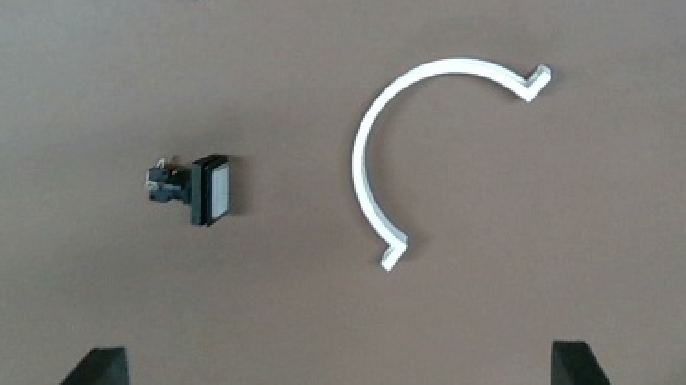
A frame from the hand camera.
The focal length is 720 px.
Relative to the jaws, the side-to-side position of the curved white clip is four inches to the right.
The forward distance from the fingertips along the tool axis to the curved white clip is fifteen inches.
